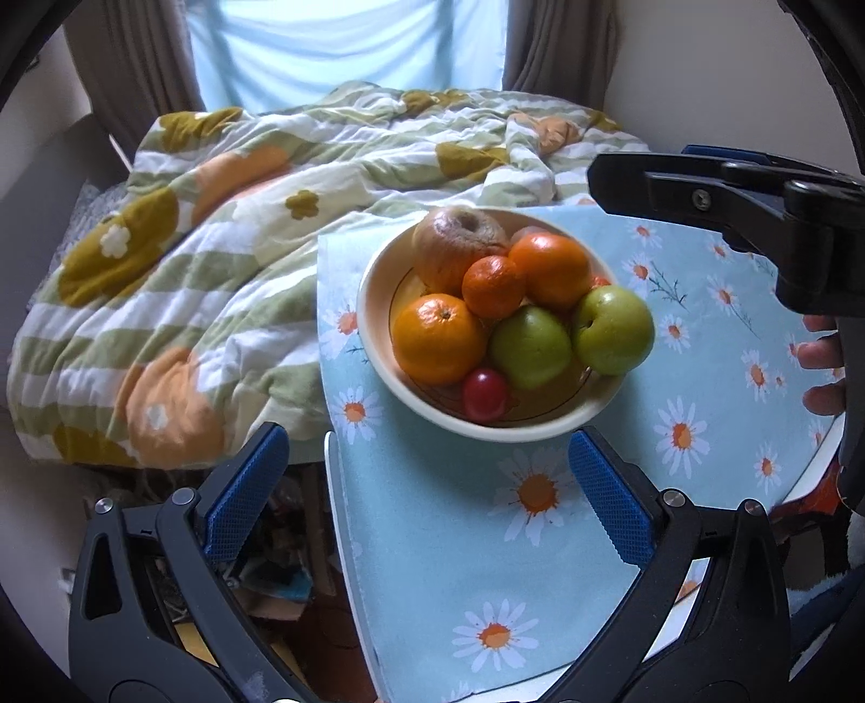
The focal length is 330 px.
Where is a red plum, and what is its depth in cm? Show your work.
Location: (485, 395)
Edges: (485, 368), (485, 423)
Apparent span = 423 - 368 = 55 px
Real span ~ 3.1 cm
Distance from the camera = focal length * real span / apparent span = 330 * 3.1 / 55 = 18.6 cm
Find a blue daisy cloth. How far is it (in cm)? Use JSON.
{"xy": [486, 541], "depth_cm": 17.0}
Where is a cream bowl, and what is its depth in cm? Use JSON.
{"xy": [378, 259], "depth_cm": 24.0}
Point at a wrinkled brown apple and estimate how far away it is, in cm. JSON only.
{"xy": [457, 246], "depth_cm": 20.4}
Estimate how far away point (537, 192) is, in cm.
54.5
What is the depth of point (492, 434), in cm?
17.1
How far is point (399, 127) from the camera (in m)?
0.843
